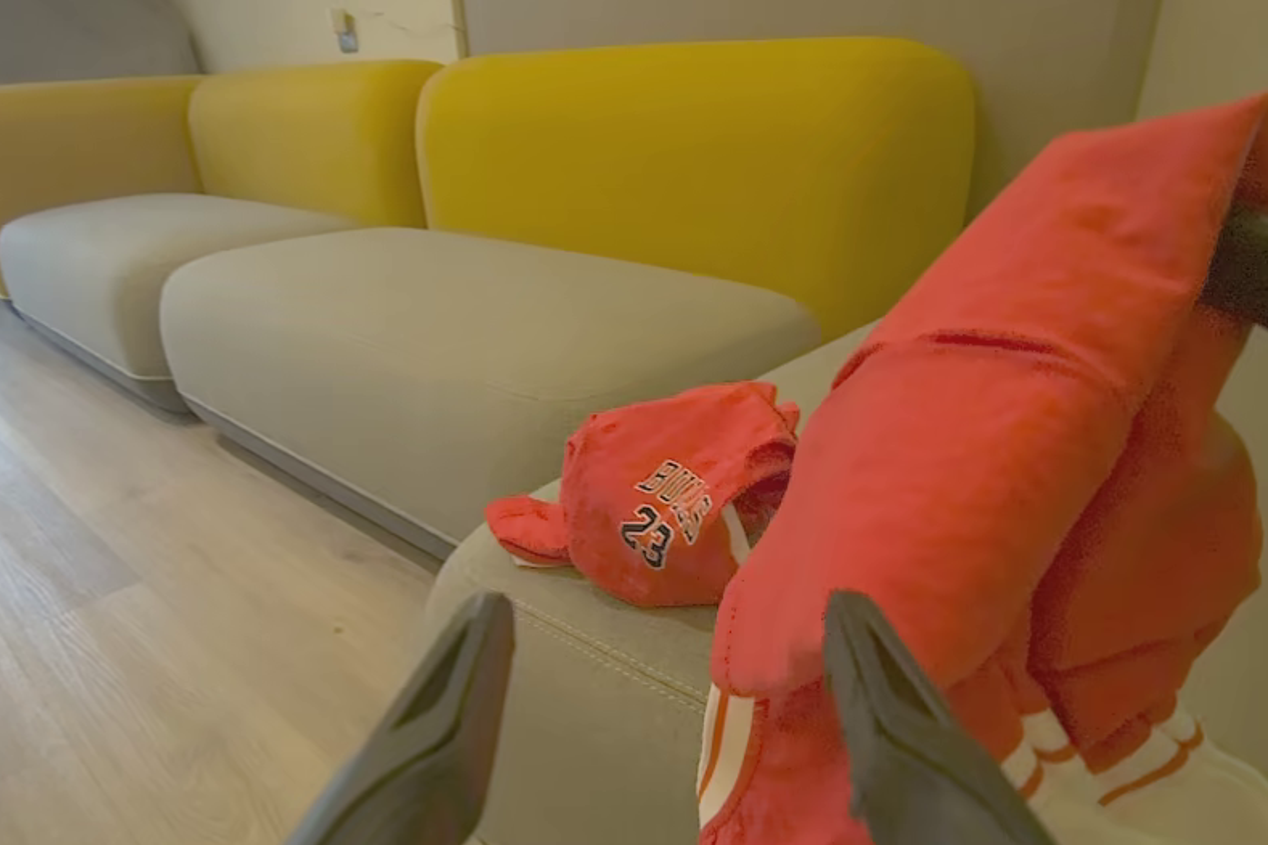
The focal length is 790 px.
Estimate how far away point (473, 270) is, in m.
1.206
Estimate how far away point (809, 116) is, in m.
1.102
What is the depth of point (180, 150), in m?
2.328
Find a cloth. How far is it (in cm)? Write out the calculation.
Location: (653, 519)
Edges: (602, 587), (672, 397)
Size in the image = sqrt((672 - 602)^2 + (587 - 397)^2) = 202 px
Physical size ≈ 11.8 cm
Distance = focal length * physical size / size in the image = 790 * 11.8 / 202 = 46.1 cm
